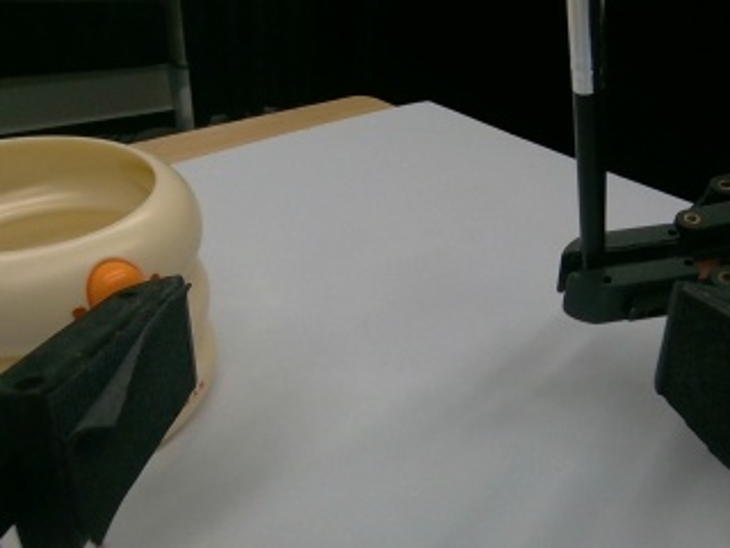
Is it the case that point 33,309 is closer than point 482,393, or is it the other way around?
point 33,309

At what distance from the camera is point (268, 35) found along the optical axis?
205.9cm

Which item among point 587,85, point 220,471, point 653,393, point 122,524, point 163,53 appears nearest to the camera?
point 587,85

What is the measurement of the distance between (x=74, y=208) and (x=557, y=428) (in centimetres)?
23.4

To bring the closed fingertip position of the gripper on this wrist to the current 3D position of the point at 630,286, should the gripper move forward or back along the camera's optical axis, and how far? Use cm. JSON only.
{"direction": "forward", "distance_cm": 4.6}

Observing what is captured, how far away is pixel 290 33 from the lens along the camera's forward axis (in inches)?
82.96

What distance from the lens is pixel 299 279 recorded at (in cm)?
29.7

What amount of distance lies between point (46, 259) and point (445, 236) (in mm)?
264

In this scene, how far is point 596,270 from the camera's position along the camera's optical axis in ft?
0.540

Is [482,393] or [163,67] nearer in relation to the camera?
[482,393]

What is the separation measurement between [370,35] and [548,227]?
1172 millimetres

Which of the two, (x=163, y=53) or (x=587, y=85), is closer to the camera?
(x=587, y=85)

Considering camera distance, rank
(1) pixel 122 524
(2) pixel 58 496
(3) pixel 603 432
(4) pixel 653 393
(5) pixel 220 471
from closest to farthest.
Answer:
(2) pixel 58 496
(1) pixel 122 524
(5) pixel 220 471
(3) pixel 603 432
(4) pixel 653 393

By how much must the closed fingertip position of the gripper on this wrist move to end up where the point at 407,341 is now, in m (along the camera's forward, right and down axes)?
(0.151, 0.011, 0.028)

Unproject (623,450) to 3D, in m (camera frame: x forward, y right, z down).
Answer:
(0.222, 0.118, 0.081)

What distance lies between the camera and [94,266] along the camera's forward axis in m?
0.140

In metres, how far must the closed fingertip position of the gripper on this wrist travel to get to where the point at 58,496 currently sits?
0.075

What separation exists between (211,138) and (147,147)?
0.060m

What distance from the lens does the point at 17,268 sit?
133 mm

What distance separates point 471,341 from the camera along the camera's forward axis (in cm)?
27.0

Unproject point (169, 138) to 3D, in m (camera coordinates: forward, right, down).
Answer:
(0.483, -0.189, -0.132)

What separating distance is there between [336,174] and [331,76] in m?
1.113

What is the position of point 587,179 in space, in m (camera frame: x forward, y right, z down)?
(0.138, 0.063, -0.027)

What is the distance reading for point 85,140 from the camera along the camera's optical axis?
0.194 m

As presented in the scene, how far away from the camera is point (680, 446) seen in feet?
0.748

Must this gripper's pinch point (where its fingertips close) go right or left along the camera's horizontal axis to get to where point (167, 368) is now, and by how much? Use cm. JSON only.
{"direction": "left", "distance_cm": 4.5}

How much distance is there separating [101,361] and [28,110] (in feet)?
5.465
